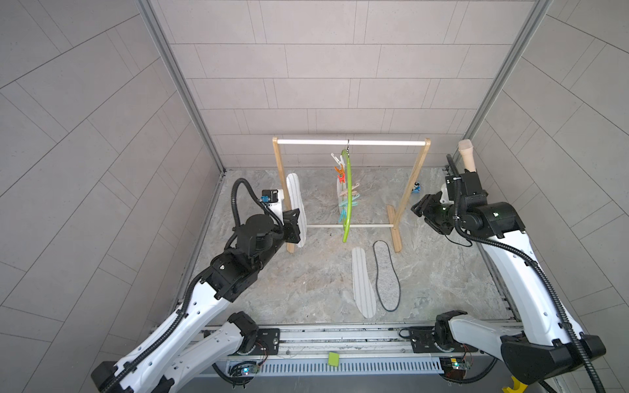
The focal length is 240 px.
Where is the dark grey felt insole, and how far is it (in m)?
(388, 284), 0.853 m
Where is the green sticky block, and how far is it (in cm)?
(333, 358), 69.6 cm
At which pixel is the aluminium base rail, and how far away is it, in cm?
(357, 343), 74.5 cm
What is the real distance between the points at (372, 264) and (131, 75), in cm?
98.9
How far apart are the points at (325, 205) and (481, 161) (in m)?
0.695
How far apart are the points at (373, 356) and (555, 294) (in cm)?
51.5
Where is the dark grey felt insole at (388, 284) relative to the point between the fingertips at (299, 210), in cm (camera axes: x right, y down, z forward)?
29.7, 27.7, 17.0
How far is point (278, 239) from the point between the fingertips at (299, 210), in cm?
13.8
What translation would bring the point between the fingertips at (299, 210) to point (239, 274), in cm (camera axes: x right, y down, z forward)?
-8.9, 10.4, -22.0
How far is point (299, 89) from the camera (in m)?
0.953
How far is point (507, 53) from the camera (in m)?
0.850
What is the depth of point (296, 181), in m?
0.663
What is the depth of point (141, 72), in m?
0.723
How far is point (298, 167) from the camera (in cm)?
125.6
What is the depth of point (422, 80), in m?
0.925
